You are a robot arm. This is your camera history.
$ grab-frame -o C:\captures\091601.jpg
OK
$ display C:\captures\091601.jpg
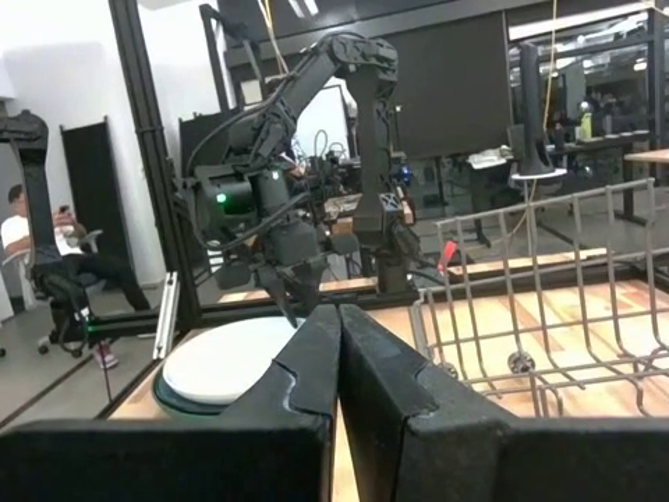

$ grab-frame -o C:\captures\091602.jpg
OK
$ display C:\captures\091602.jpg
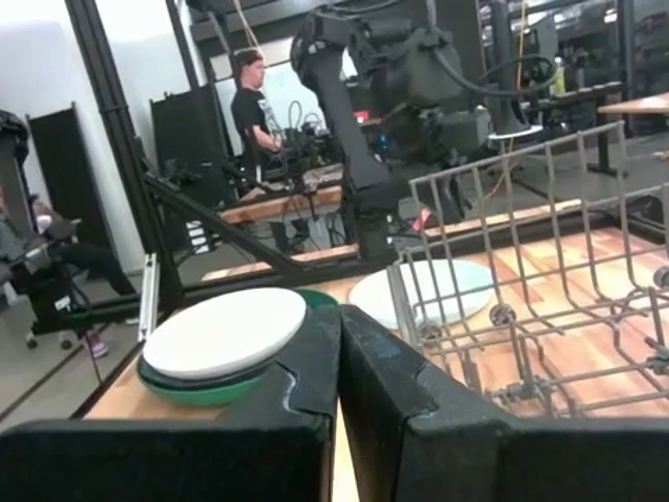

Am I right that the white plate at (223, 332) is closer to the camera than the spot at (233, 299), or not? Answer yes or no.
yes
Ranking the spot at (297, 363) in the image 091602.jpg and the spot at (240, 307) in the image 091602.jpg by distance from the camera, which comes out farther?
the spot at (240, 307) in the image 091602.jpg
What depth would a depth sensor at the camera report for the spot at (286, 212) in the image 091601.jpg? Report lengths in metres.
0.557 m
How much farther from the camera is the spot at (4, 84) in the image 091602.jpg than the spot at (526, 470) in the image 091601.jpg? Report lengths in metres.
3.698 m
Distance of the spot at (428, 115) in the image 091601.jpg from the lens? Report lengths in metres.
4.012 m
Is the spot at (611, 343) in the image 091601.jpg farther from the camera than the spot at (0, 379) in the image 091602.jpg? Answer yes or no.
no
